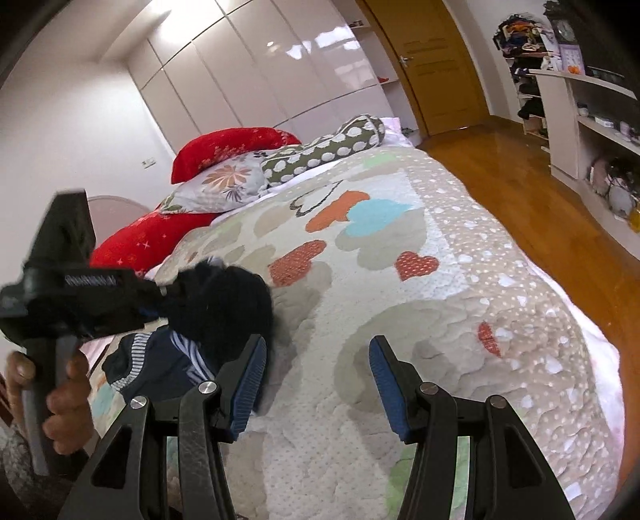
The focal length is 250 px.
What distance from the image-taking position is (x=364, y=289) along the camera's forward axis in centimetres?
23.7

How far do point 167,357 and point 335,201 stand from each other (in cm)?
36.7

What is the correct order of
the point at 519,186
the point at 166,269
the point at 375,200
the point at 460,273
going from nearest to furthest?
1. the point at 460,273
2. the point at 375,200
3. the point at 166,269
4. the point at 519,186

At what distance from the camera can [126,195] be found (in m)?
1.521

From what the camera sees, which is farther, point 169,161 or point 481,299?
point 169,161

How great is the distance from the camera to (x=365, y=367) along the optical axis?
174 millimetres

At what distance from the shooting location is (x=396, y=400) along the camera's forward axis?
0.248ft

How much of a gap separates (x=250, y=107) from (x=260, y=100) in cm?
11.6

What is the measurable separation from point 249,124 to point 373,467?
2.396 meters

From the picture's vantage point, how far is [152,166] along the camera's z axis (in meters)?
1.821

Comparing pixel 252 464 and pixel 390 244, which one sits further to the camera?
pixel 390 244

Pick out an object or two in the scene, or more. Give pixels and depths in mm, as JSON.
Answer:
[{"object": "glossy white wardrobe doors", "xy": [280, 68], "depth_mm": 1506}]

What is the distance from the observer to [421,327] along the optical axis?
0.573ft

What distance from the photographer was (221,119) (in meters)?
1.847

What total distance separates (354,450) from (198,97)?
2.643m

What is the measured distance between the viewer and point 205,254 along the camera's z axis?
0.574 metres

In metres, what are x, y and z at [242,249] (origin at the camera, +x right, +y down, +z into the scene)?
(-0.147, -0.054, 0.479)

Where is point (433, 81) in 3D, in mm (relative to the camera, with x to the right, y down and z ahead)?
(1239, -2051, 1759)
